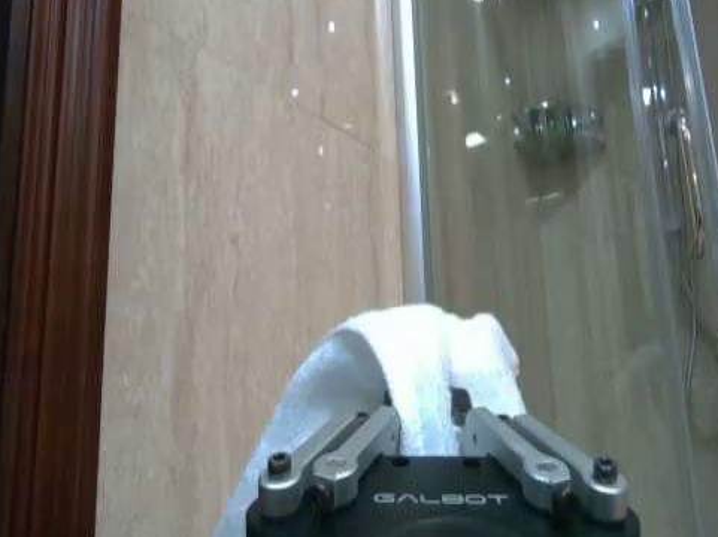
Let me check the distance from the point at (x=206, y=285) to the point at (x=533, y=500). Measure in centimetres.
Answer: Roughly 42.5 centimetres in a straight line.
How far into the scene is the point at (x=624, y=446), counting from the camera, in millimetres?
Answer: Depth: 586 millimetres.
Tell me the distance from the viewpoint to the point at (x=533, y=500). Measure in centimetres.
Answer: 11.5 centimetres from the camera.
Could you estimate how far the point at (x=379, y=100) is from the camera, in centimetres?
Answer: Roughly 78.2 centimetres.
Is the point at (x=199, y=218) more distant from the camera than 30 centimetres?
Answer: yes
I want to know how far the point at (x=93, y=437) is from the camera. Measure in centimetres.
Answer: It's 38.1 centimetres away.
